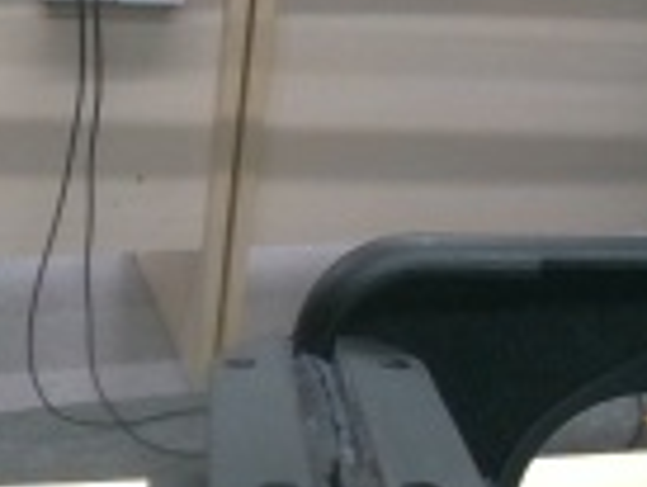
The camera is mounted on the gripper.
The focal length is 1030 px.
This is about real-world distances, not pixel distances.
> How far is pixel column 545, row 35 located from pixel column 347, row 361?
151 centimetres
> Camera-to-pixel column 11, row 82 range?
126 centimetres
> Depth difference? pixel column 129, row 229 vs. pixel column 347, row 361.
130 centimetres
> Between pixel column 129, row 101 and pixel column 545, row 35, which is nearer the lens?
pixel column 129, row 101
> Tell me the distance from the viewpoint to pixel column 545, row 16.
153 centimetres
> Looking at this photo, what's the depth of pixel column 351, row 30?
143 centimetres
